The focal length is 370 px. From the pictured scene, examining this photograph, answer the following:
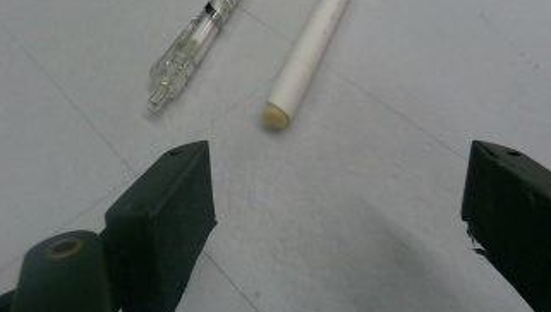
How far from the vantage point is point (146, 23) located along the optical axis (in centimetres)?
19.0

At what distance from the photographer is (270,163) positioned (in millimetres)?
144

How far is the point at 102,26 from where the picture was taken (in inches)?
7.47

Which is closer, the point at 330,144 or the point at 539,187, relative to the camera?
the point at 539,187

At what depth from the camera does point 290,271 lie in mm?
123

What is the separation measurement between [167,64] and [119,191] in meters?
0.058

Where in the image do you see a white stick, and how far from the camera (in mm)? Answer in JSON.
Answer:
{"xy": [320, 33], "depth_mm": 171}

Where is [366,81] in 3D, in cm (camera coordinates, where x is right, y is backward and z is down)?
(4.1, -16.5, -3.4)

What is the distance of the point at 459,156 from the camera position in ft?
0.469

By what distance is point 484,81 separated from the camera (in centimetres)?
16.3

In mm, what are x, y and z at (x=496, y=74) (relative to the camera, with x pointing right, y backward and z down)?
(104, -165, -38)

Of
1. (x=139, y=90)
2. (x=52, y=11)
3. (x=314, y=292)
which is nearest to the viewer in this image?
(x=314, y=292)

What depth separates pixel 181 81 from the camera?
162mm

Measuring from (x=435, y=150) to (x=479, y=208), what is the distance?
0.060 metres

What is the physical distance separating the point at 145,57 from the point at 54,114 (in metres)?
0.045

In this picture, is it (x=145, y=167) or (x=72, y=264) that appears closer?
(x=72, y=264)

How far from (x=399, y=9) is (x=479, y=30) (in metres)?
0.043

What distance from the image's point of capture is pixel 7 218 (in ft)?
0.448
